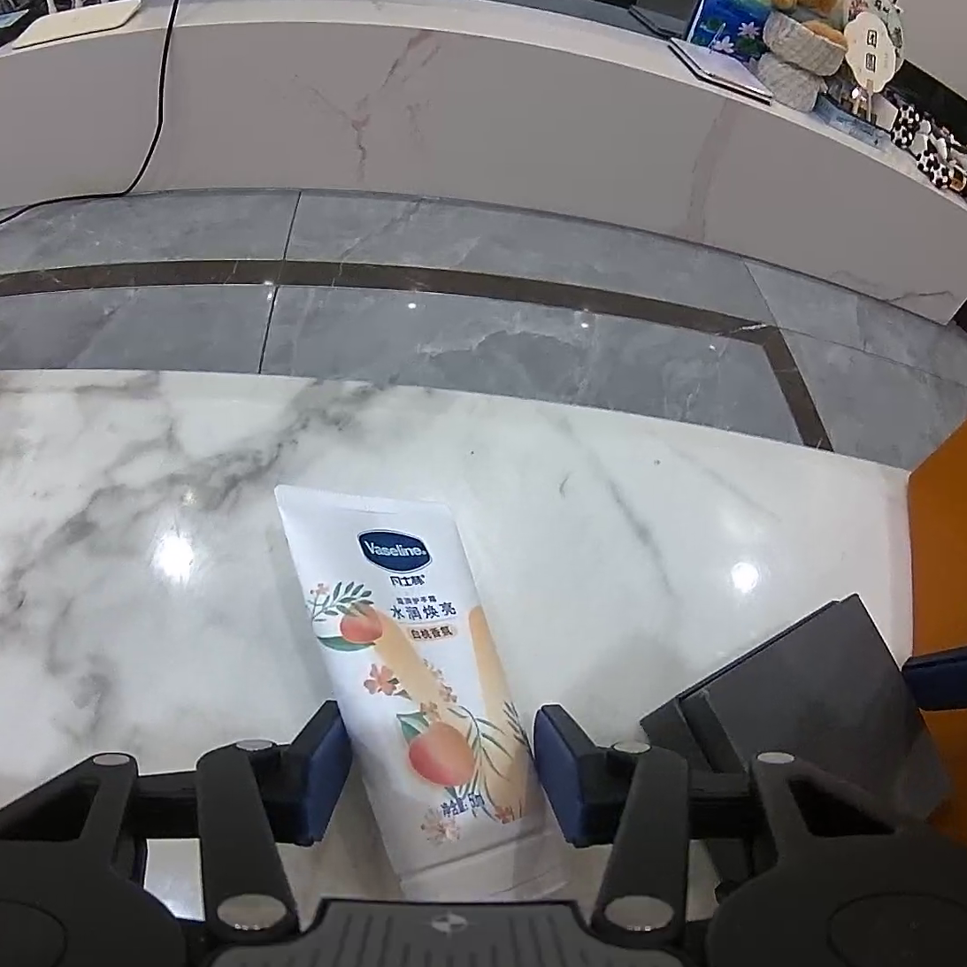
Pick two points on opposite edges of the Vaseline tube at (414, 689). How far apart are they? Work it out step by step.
Actual span ~ 3.5 cm
Edge pixels: (341, 714), (499, 662)
Span in pixels = sqrt((499 - 341)**2 + (714 - 662)**2) = 166 px
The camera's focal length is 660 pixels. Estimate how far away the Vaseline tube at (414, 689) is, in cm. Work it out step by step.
Distance from the camera = focal length * actual span / span in pixels = 660 * 3.5 / 166 = 13.9 cm
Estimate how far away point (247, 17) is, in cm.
65.7
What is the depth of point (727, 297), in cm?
95.8
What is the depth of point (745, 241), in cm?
100.7
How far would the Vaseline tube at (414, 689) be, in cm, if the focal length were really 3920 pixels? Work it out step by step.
Distance from the camera = focal length * actual span / span in pixels = 3920 * 3.5 / 166 = 82.7 cm
